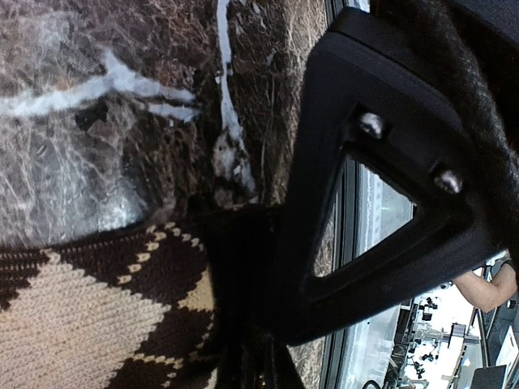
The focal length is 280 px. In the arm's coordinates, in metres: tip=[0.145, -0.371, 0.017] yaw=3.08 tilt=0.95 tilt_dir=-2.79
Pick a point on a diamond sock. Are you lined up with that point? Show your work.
Diamond sock: pixel (97, 324)
Spot straight below the gripper: (241, 335)
Offset right in the picture ≈ -0.053 m
Offset up in the picture ≈ 0.031 m
Picture right, in the arm's axes = (cos(yaw), sin(yaw)) = (cos(3.08), sin(3.08)) = (-0.998, 0.062)
Picture up, in the arm's axes = (-sin(yaw), cos(yaw)) = (-0.062, -0.998)
Move = offset right × picture right + offset up × picture up = -0.053 × (-0.998, 0.062) + 0.031 × (-0.062, -0.998) = (0.051, -0.034) m
Goal = tip + move = (0.145, -0.371) + (0.051, -0.034) = (0.196, -0.405) m
Length of the move = √(0.051² + (-0.034)²) = 0.061 m
Lined up (within 0.02 m)? 0.061 ≥ 0.02, so no
